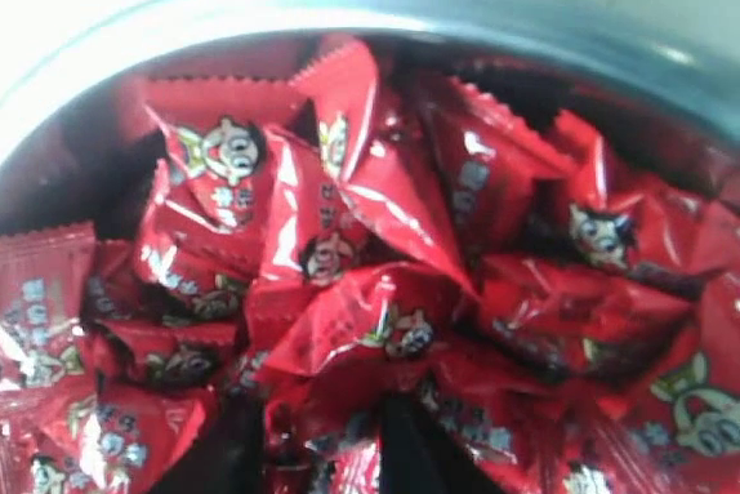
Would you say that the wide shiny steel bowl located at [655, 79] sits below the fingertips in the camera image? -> No.
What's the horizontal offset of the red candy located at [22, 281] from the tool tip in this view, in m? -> 0.065 metres to the left.
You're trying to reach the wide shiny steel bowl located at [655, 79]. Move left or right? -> Right.
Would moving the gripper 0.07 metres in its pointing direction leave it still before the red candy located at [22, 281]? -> No.
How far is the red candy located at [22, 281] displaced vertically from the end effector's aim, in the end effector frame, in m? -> 0.020 metres up.
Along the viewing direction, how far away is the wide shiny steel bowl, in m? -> 0.074 metres.
